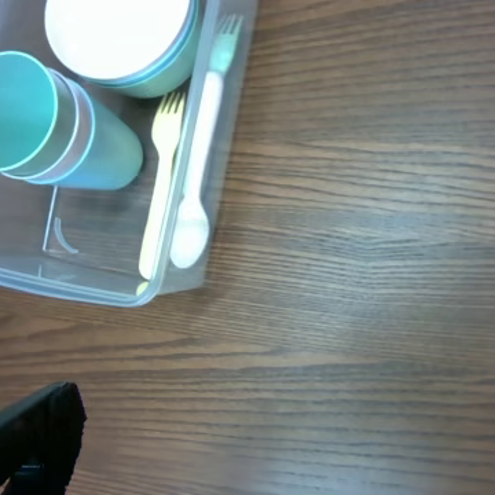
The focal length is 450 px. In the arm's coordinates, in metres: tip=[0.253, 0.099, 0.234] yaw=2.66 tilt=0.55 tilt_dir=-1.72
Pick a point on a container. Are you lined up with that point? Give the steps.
Container: at (51, 246)
Going straight down, the gripper lands at: (353, 322)
Error right in the image ~ -0.268 m
Error up in the image ~ 0.060 m
Image right, in the arm's axes = (cos(yaw), sin(yaw)) = (cos(2.66), sin(2.66)) = (-0.886, 0.463)
Image up, in the arm's axes = (-sin(yaw), cos(yaw)) = (-0.463, -0.886)
Move = error right * image right + error up * image up = -0.268 * (-0.886, 0.463) + 0.060 * (-0.463, -0.886) = (0.210, -0.177) m
Goal = tip + move = (0.253, 0.099) + (0.210, -0.177) = (0.463, -0.078) m
Length of the move = sqrt(0.210**2 + (-0.177)**2) = 0.275 m
Lined up (within 0.02 m)? 0.275 >= 0.02, so no
